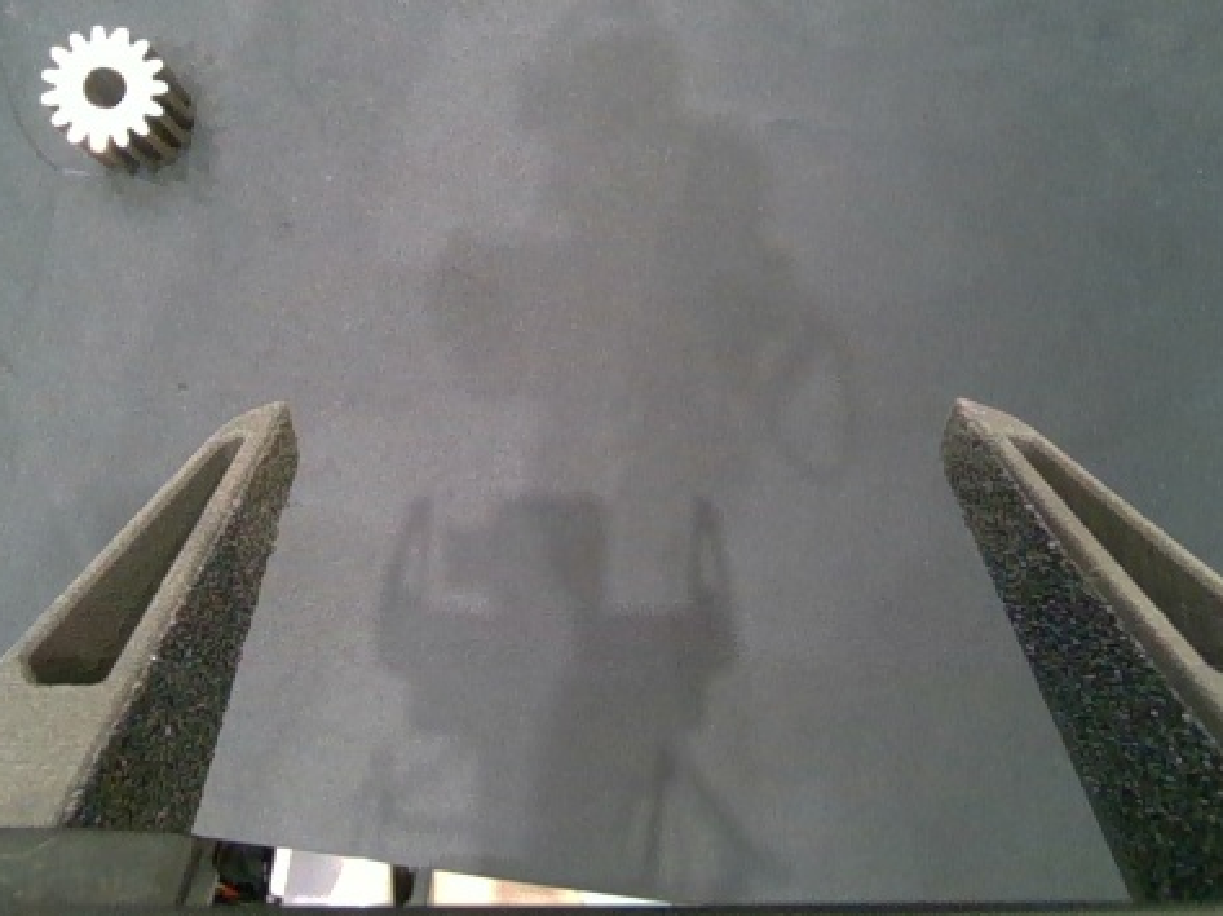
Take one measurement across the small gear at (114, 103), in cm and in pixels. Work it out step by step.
Actual size ≈ 4.1 cm
Edges: (69, 139), (165, 64)
Size in the image = sqrt((165 - 69)^2 + (139 - 64)^2) = 122 px
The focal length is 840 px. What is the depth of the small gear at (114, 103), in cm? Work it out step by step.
Depth = focal length * actual size / size in the image = 840 * 4.1 / 122 = 28.2 cm
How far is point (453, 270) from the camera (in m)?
0.313
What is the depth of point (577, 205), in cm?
31.5
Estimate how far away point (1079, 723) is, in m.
0.093
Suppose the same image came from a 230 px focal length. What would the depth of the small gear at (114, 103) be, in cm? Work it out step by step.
Depth = focal length * actual size / size in the image = 230 * 4.1 / 122 = 7.7 cm
